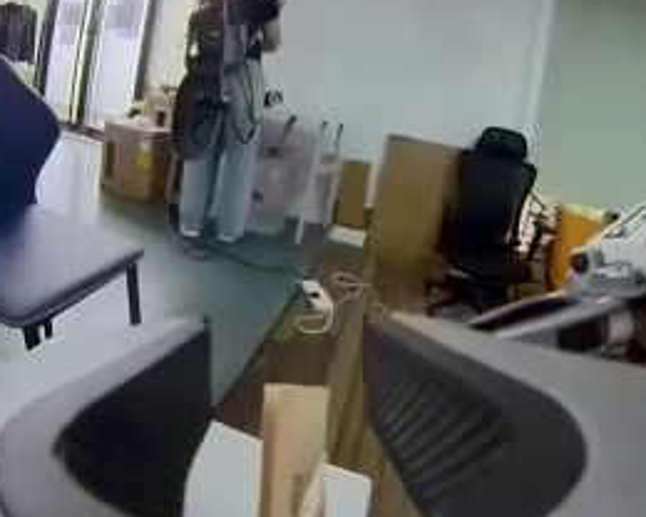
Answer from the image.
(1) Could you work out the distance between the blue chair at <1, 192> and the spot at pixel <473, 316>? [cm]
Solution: 239.9 cm.
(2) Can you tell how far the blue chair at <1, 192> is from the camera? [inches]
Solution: 28.0 in.
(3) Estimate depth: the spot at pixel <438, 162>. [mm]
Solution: 2465 mm.
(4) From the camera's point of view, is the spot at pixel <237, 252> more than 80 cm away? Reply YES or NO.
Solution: YES.
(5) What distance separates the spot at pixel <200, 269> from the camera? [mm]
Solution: 1783 mm.
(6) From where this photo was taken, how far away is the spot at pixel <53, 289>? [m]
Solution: 0.592 m.
